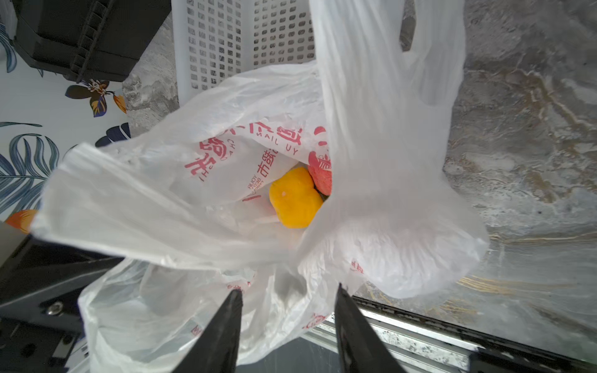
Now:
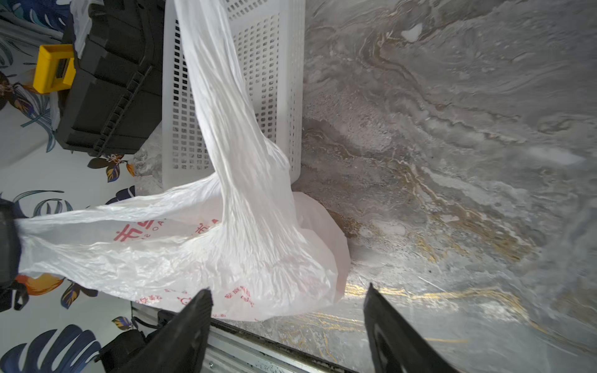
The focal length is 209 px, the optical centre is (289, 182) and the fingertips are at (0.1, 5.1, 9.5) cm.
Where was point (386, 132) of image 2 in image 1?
[513, 30]
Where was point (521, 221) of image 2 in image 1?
out of view
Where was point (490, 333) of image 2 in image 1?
out of view
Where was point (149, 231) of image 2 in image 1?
[220, 159]
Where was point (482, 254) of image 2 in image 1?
out of view
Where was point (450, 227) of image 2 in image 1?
[586, 159]
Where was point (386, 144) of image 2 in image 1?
[509, 48]
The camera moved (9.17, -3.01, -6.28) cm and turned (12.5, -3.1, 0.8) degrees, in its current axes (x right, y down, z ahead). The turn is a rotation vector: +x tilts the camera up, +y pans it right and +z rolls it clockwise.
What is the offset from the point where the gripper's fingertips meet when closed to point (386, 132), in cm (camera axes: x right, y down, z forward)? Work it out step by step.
Match in image 1: (513, 30)
Lens distortion: small
Without the rotation = (513, 30) rotated by (-12.5, 3.1, -0.8) degrees = (506, 82)
Disparity in x = 506 − 386 = 120 px
Pixels from centre = 506 − 289 = 217 px
Depth = (focal length × move right − pixels from centre × move ahead) ÷ disparity = (209 × 9.17 − 217 × (-6.28)) ÷ 120 = (1916.53 − (-1362.76)) ÷ 120 = 3279.29 ÷ 120 = 27.3 cm
Right of the camera ≈ 12.7 cm
Down from the camera ≈ -6.1 cm
From the fingertips = (right, down, depth) − fingertips = (12.7, -6.1, 27.3) − (0.1, 5.1, 9.5) = (12.6, -11.2, 17.8) cm
Between the fingers? no
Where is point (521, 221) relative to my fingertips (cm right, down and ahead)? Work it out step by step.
Match in image 1: out of view, so can't triangulate
Depth ≈ 20.4 cm
Right of the camera ≈ 22.7 cm
Down from the camera ≈ 3.6 cm
From the fingertips = (right, down, depth) − fingertips = (22.7, 3.6, 20.4) − (0.1, 5.1, 9.5) = (22.6, -1.5, 10.9) cm
Between the fingers? no
